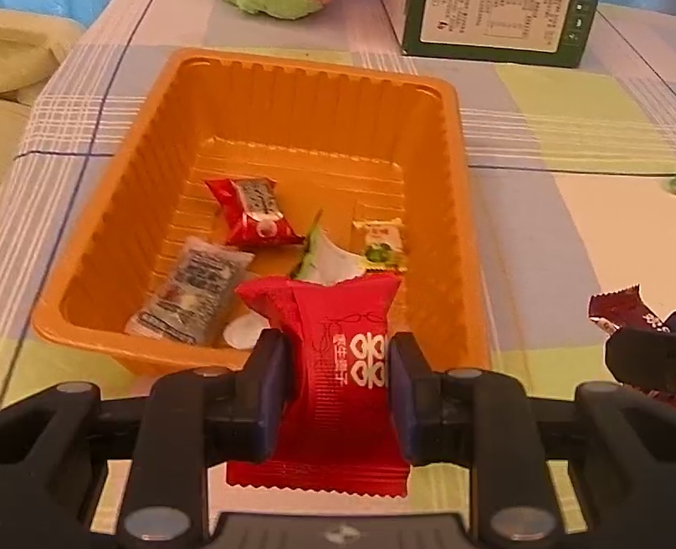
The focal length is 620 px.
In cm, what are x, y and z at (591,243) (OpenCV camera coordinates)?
(19.1, -1.9, 44.5)

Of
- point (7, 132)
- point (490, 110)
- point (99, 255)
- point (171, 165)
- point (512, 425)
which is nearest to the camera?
point (512, 425)

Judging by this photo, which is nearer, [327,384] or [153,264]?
[327,384]

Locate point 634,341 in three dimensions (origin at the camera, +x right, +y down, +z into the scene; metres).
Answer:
(0.098, 0.024, 0.190)

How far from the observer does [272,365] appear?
12.5 cm

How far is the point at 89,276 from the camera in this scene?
309 millimetres

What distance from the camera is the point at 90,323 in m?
0.31

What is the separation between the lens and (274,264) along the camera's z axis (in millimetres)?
393

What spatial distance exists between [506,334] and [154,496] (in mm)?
339

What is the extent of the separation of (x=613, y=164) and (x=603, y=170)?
0.63 inches

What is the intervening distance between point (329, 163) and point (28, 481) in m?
0.42

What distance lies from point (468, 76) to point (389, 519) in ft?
1.91

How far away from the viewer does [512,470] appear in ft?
0.24

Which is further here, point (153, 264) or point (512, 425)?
point (153, 264)

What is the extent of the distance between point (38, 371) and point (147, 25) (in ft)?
1.40

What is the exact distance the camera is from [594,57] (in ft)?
2.15

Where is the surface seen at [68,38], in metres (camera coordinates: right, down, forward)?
(-0.482, -0.406, 0.975)

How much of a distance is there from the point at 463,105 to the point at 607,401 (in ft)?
1.62

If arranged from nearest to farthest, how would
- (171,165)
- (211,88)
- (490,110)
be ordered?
(171,165) → (211,88) → (490,110)

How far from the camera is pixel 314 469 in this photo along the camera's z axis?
0.15m

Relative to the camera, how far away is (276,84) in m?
0.46

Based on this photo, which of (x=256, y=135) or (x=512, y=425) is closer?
(x=512, y=425)

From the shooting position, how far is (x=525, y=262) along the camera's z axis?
16.78 inches
